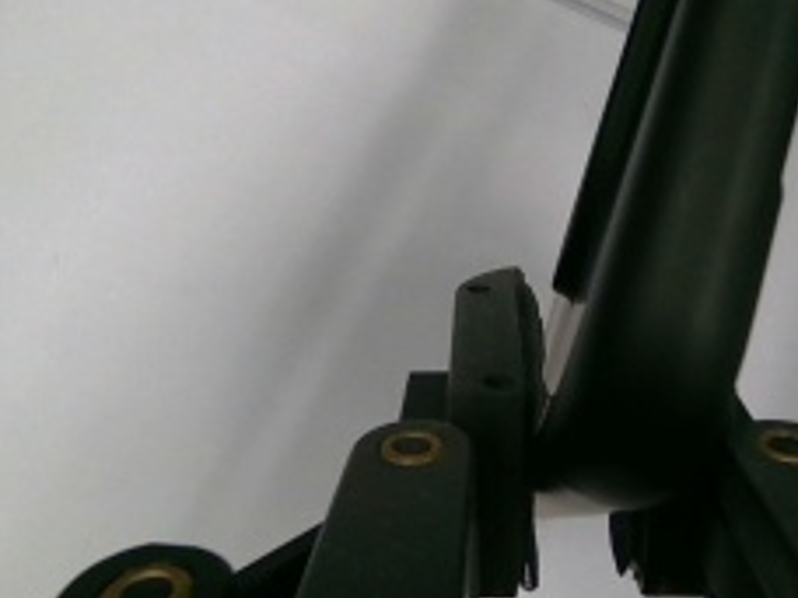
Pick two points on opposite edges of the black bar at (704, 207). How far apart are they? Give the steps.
True span ≈ 1.5 cm
Edge pixels: (622, 188), (772, 223)
Apparent span = √((772 − 622)² + (223 − 188)²) = 154 px
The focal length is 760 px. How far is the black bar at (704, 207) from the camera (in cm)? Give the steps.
Distance = focal length × true span / apparent span = 760 × 1.5 / 154 = 7.4 cm
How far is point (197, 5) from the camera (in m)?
0.253
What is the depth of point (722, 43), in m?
0.075
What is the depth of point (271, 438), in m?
0.217
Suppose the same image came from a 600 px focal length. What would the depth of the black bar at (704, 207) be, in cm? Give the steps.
Distance = focal length × true span / apparent span = 600 × 1.5 / 154 = 5.8 cm
